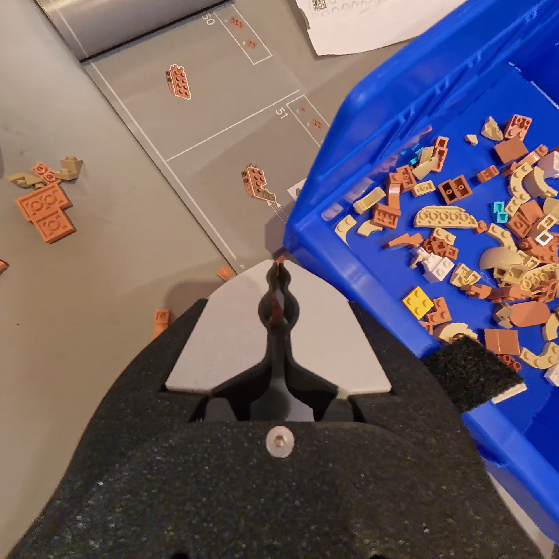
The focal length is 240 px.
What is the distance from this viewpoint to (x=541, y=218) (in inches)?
6.86

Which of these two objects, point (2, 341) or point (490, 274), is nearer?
point (2, 341)

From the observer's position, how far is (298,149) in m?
0.17

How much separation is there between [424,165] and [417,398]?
16.4cm

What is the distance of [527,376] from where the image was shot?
0.518 feet

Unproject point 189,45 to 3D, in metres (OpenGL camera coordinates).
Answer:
(-0.067, 0.173, -0.174)

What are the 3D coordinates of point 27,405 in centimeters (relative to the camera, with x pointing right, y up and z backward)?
(-13.5, -6.8, -12.6)

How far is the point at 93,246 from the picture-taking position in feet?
0.47

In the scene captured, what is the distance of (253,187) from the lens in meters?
0.16

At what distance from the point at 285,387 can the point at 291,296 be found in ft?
0.24

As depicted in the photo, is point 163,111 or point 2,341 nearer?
point 2,341

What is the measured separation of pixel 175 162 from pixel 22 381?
6.06 inches

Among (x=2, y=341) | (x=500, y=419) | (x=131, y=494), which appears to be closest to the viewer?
(x=131, y=494)

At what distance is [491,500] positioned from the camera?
4.5 cm

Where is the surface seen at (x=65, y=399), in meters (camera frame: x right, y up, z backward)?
(-0.117, -0.066, -0.128)

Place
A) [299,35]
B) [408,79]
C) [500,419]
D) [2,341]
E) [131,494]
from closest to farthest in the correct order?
[131,494]
[408,79]
[500,419]
[2,341]
[299,35]

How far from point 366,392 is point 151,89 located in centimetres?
22.2

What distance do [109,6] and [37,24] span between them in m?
0.07

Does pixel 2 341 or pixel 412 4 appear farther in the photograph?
pixel 412 4

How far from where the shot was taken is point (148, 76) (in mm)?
166

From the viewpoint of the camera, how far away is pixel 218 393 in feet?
0.21

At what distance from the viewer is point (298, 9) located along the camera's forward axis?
0.20m

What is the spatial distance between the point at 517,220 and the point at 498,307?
69 millimetres
